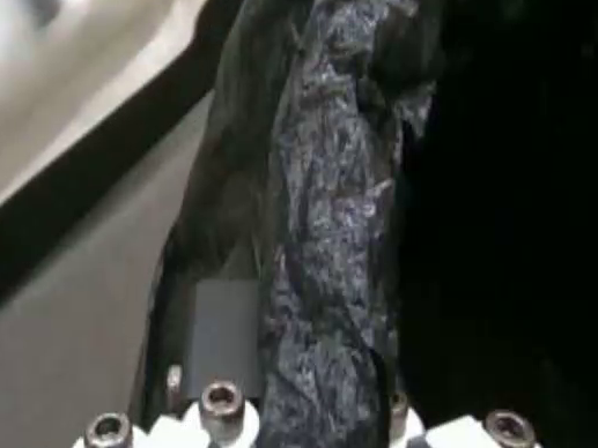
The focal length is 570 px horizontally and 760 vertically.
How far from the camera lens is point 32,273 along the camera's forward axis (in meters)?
0.35

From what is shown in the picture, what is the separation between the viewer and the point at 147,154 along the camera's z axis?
422 mm

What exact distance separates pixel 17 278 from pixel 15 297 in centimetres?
1.2

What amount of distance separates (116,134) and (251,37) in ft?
0.77

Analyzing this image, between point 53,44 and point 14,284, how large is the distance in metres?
0.14

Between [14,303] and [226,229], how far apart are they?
0.849ft

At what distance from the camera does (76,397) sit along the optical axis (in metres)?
0.41

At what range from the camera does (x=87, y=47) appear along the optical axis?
275 mm

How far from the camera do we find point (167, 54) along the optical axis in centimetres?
34.5

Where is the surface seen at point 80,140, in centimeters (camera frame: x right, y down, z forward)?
(-12.8, -3.7, 31.8)

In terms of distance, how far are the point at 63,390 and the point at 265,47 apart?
32.4 centimetres

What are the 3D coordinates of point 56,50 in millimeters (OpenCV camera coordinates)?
(-115, -62, 256)

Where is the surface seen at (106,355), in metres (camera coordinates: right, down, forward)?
(-0.152, 0.078, 0.428)

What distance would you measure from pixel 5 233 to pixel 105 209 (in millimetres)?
107

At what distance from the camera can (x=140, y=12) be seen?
0.30m

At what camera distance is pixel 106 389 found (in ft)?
1.43

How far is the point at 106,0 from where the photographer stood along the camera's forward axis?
27.6 cm

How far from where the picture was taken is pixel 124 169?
39.9 cm
